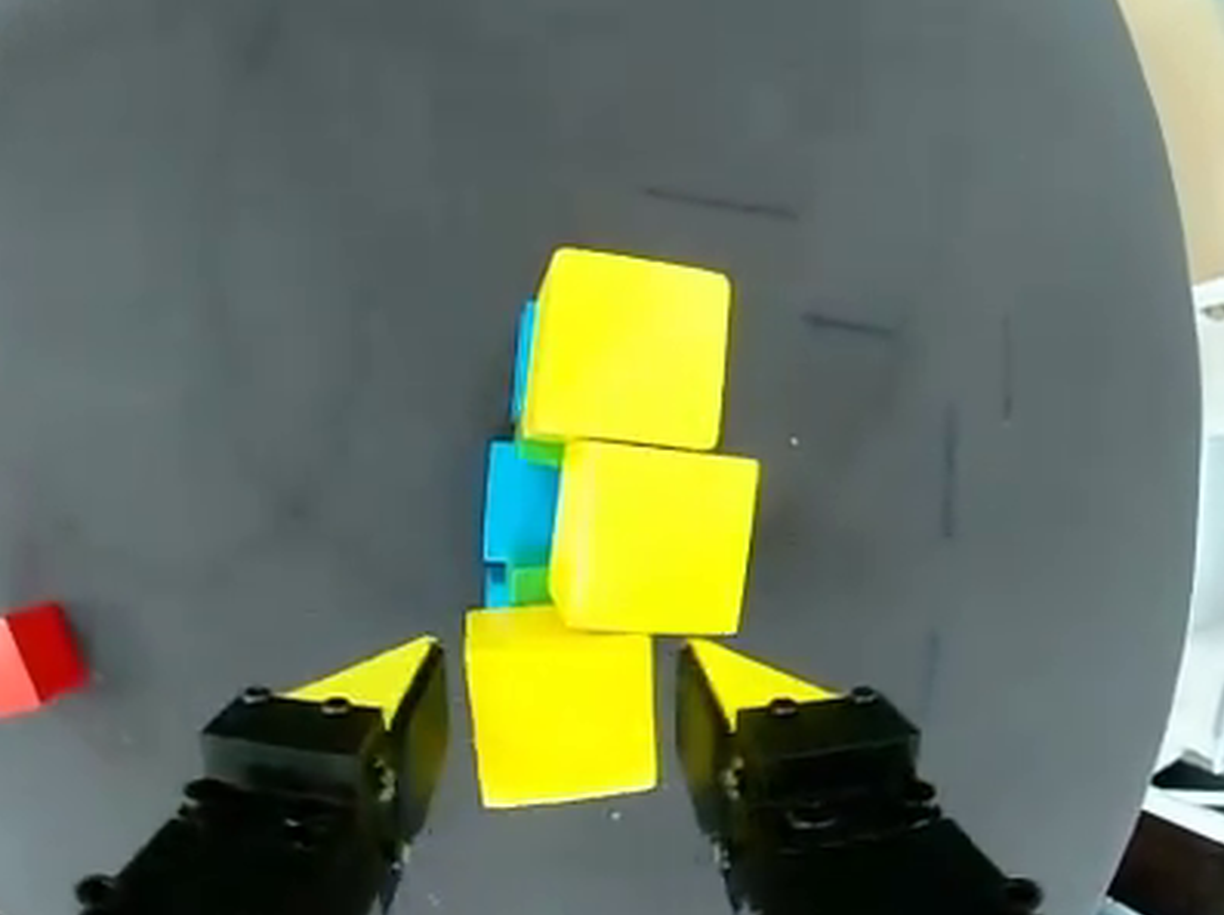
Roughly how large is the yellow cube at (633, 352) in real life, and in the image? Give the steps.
Real span ≈ 3.2 cm
Edges: (530, 342), (727, 361)
Span in the image = √((727 − 530)² + (361 − 342)²) = 198 px
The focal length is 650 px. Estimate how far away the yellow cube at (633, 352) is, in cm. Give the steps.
Depth = focal length × real span / span in the image = 650 × 3.2 / 198 = 10.5 cm
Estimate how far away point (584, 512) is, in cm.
10.1
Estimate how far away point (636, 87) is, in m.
0.202
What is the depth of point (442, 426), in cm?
18.6
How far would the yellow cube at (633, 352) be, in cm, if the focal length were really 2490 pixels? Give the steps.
Depth = focal length × real span / span in the image = 2490 × 3.2 / 198 = 40.2 cm
